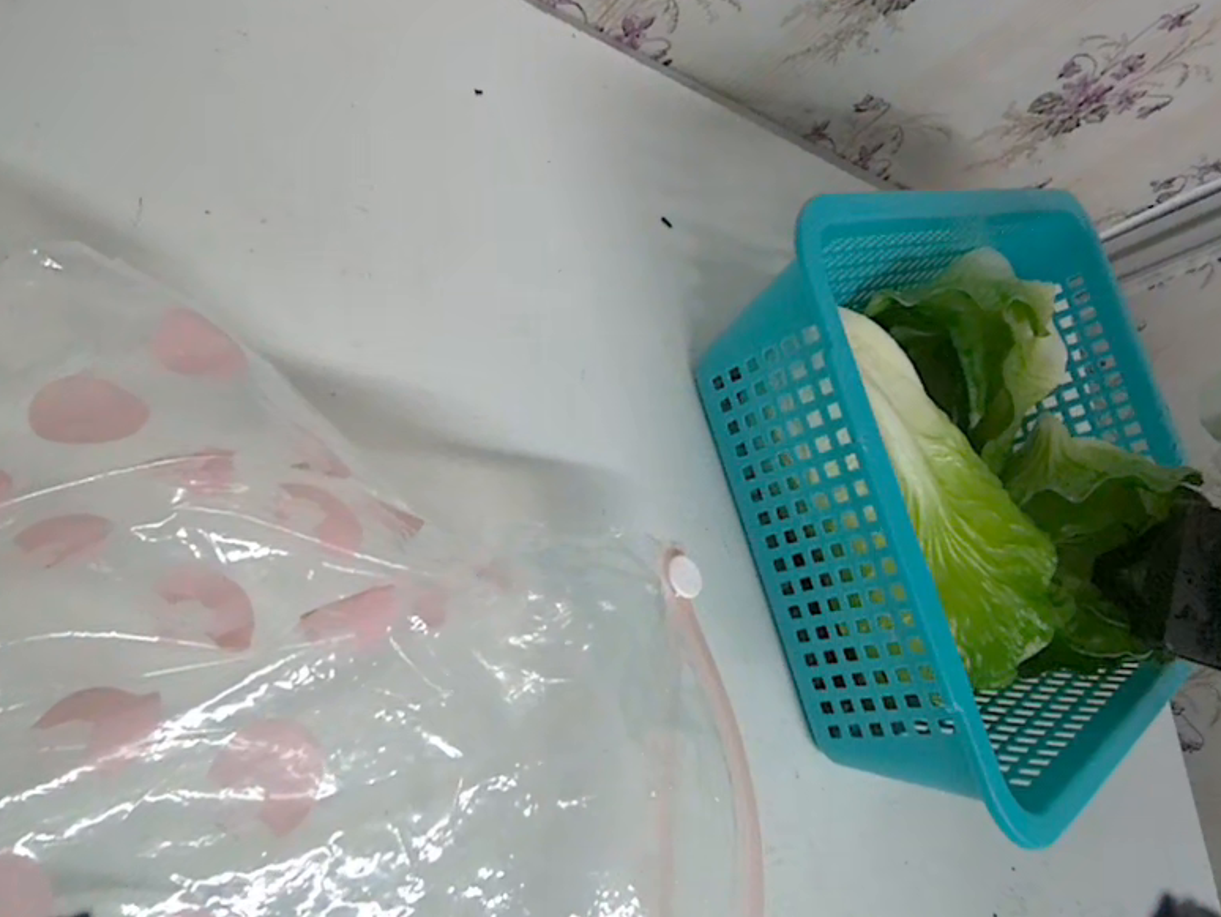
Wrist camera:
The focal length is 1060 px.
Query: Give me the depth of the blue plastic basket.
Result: Around 17.9 in.
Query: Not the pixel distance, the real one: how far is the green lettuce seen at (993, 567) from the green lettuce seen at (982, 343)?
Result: Approximately 4.6 in.
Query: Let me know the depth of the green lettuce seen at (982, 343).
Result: The depth is 21.5 in.
